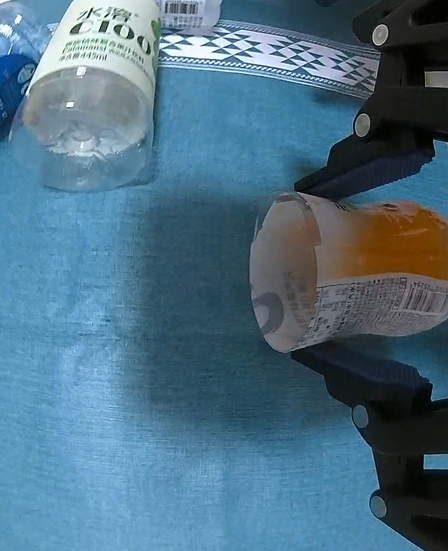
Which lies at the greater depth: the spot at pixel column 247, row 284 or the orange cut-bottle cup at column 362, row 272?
the spot at pixel column 247, row 284
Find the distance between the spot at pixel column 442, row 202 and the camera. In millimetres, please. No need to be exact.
about 179mm
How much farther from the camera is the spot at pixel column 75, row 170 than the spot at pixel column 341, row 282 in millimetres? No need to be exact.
about 55mm
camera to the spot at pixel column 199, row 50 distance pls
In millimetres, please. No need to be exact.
about 180mm
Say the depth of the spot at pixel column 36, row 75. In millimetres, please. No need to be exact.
about 94mm
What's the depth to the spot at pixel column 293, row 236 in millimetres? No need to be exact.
about 102mm
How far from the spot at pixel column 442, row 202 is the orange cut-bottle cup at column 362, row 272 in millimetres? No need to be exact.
about 149mm
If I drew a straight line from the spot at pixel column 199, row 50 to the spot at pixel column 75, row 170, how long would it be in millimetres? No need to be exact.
about 122mm
